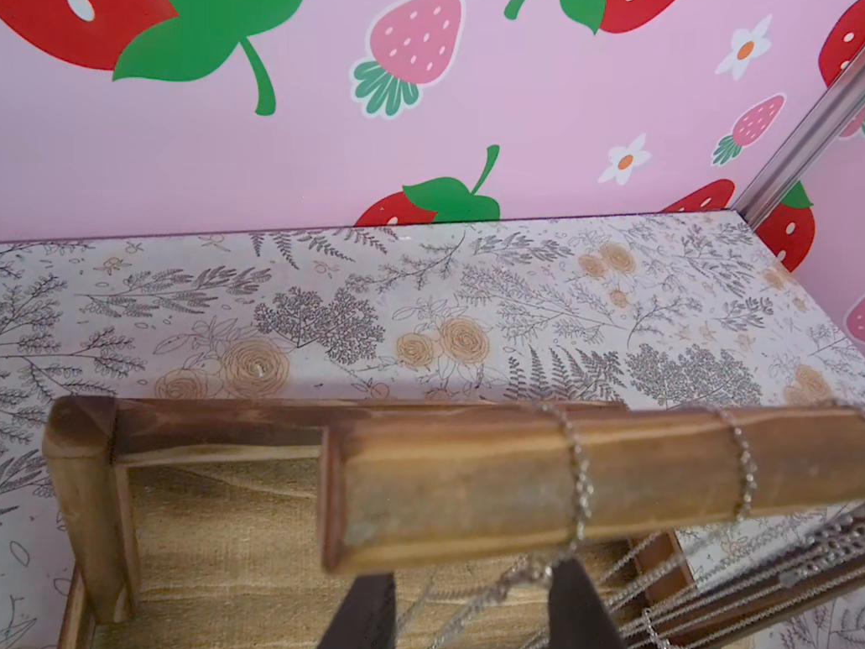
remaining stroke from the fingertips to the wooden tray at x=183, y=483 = 14.2 centimeters
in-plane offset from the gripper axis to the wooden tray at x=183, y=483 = left: 15.1 centimeters; down: 13.4 centimeters
